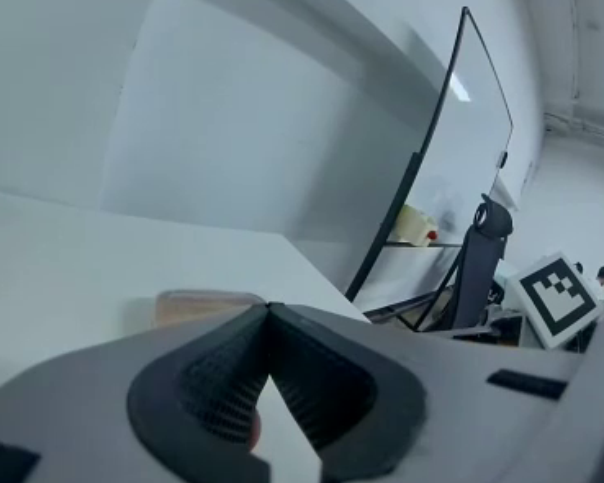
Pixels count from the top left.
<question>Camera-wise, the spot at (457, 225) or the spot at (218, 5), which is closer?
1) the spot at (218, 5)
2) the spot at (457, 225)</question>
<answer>1</answer>
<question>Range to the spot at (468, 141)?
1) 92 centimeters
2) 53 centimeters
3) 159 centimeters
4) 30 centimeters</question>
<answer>1</answer>
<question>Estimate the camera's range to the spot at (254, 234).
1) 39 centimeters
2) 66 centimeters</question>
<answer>2</answer>
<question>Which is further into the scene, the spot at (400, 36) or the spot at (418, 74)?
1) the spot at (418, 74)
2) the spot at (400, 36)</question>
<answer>1</answer>
